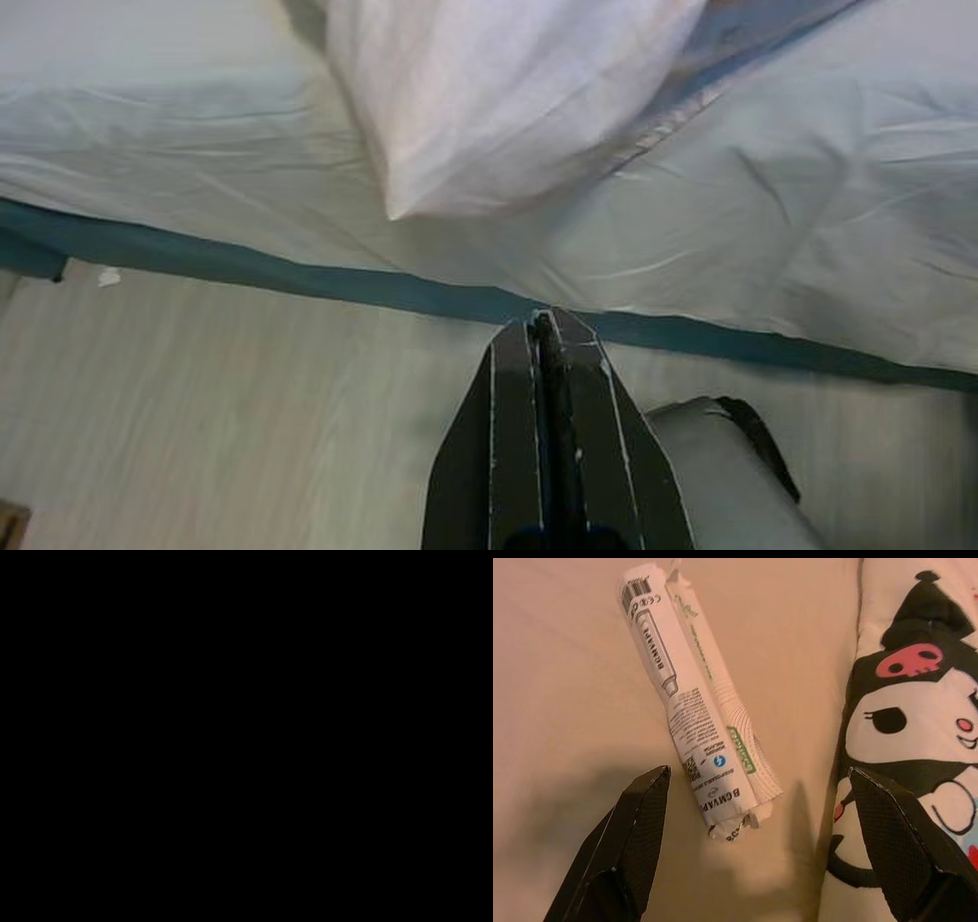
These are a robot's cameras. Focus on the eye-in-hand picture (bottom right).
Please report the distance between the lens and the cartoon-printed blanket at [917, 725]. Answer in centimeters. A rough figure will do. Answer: 15
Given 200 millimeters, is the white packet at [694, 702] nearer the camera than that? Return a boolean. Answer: True
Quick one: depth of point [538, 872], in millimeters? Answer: 94
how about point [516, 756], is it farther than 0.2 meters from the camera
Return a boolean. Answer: False
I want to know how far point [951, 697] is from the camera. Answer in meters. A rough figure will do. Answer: 0.16
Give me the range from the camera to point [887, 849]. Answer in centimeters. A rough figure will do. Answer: 8
